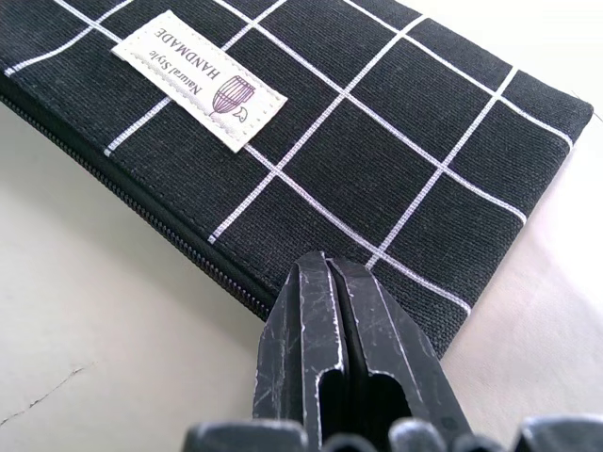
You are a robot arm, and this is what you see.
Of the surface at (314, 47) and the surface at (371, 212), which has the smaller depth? The surface at (371, 212).
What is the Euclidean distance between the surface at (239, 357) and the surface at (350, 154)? Around 6.7cm.
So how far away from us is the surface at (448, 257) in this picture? Around 10.4cm.
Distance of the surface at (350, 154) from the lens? Around 11.4cm.
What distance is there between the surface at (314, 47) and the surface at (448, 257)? Around 8.3cm.
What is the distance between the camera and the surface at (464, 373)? Around 10.6cm.
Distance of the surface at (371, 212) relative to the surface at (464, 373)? Around 5.3cm.
